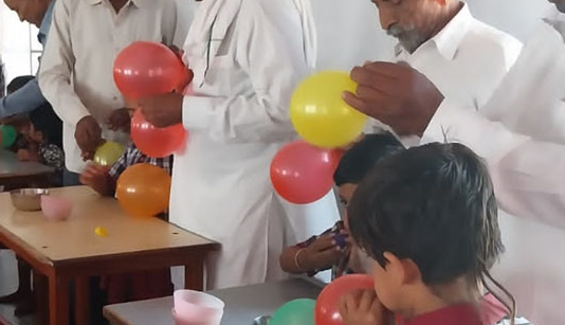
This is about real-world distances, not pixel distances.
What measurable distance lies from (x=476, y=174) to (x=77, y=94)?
86.2 inches

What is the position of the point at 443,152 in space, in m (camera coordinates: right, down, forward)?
(0.20, -0.01, 1.10)

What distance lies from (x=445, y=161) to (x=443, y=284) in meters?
0.15

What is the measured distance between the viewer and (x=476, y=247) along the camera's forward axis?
108cm

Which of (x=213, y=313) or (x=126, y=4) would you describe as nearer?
(x=213, y=313)

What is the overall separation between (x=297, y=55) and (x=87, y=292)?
1.17 m

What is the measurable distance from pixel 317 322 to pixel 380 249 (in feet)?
1.28

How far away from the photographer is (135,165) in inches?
97.9

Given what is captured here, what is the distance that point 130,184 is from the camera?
2.42 metres

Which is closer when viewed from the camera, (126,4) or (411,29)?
(411,29)

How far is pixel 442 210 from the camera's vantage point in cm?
106

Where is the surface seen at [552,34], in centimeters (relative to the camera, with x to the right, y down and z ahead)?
(43, -21, 139)

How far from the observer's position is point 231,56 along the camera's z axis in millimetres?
2119

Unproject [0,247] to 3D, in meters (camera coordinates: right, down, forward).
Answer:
(-1.30, 0.39, 3.89)

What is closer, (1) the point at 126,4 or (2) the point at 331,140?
(2) the point at 331,140

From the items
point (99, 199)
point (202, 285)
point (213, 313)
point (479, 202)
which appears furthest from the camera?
point (99, 199)

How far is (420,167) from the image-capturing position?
1.08 m

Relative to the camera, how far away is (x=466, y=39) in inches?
66.8

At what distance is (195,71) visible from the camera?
7.40ft

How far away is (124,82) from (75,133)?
620mm

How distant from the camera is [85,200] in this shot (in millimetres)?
2661

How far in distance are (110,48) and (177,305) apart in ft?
5.13

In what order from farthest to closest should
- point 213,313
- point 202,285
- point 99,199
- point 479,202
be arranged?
point 99,199 > point 202,285 > point 213,313 > point 479,202
